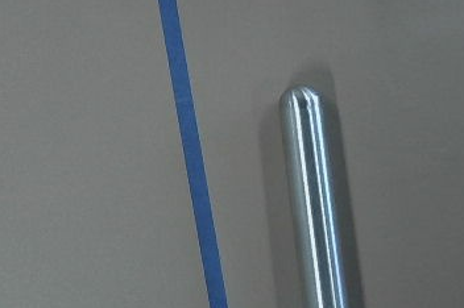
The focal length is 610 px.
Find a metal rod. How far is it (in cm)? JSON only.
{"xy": [301, 111], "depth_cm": 33.6}
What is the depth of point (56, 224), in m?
0.34
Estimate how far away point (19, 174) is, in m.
0.33
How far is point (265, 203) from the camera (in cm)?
34.6
